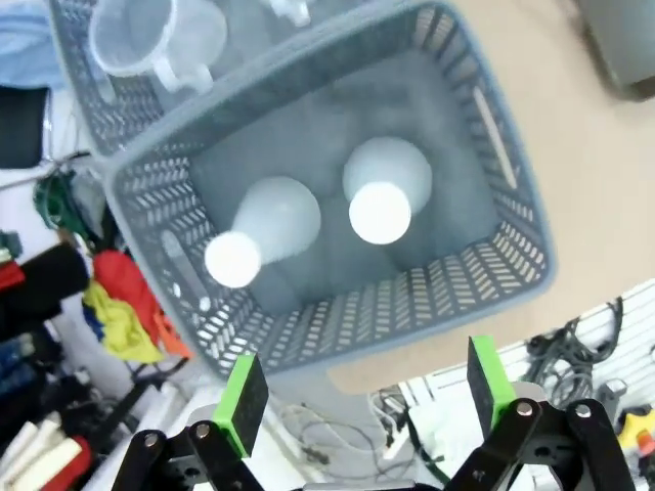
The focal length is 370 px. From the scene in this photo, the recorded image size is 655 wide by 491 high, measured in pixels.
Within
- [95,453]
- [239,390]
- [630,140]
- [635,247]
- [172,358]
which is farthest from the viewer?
[172,358]

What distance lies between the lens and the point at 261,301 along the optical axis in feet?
1.38

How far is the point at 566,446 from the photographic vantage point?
0.252 ft

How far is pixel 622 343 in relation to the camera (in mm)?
502

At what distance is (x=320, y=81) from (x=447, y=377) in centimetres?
49.8

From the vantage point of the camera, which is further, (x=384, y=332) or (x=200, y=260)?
(x=200, y=260)

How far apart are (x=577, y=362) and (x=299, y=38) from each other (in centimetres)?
60.6

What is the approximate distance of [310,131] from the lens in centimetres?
35.1

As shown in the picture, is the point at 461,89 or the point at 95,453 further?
the point at 95,453

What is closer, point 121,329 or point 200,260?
point 200,260

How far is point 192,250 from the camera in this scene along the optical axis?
35.2 centimetres

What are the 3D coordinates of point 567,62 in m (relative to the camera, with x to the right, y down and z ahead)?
(0.238, -0.189, 0.285)

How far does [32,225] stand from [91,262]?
2.216 feet

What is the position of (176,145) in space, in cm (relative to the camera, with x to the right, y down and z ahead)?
(-13.4, -9.2, 29.7)

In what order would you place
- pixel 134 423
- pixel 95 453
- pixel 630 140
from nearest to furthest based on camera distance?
pixel 630 140
pixel 95 453
pixel 134 423

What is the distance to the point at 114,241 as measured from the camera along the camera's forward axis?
133.1 centimetres

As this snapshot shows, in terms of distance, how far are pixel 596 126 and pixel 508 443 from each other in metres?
0.37

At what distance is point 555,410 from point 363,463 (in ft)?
6.17

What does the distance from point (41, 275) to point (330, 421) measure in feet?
4.44

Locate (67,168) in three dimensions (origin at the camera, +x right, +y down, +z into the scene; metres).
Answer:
(-1.152, -0.363, 1.315)

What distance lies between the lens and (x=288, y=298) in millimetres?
412

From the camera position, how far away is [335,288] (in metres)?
0.40

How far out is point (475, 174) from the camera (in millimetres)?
337
